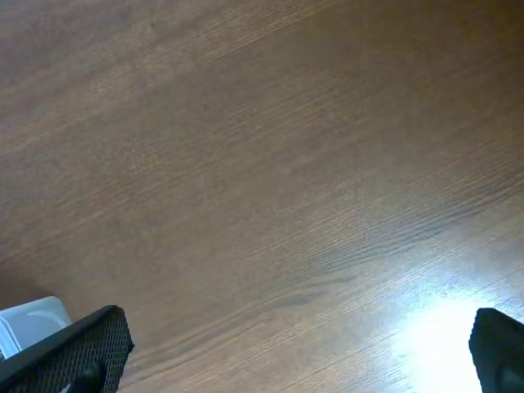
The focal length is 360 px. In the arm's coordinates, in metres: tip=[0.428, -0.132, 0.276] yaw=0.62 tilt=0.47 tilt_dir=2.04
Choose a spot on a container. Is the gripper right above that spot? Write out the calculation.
Container: pixel (39, 317)
Going straight down, the gripper lands at: (276, 236)
Offset right in the picture ≈ -0.233 m
Offset up in the picture ≈ -0.080 m
Picture right, in the arm's axes = (cos(yaw), sin(yaw)) = (cos(0.62), sin(0.62)) = (0.814, 0.581)
Picture up, in the arm's axes = (-sin(yaw), cos(yaw)) = (-0.581, 0.814)
Move = offset right × picture right + offset up × picture up = -0.233 × (0.814, 0.581) + (-0.080) × (-0.581, 0.814) = (-0.143, -0.200) m
Target = tip + move = (0.428, -0.132) + (-0.143, -0.200) = (0.285, -0.332) m
Length of the move = √((-0.143)² + (-0.200)²) = 0.246 m
Lined up (within 0.02 m)? 0.246 ≥ 0.02, so no
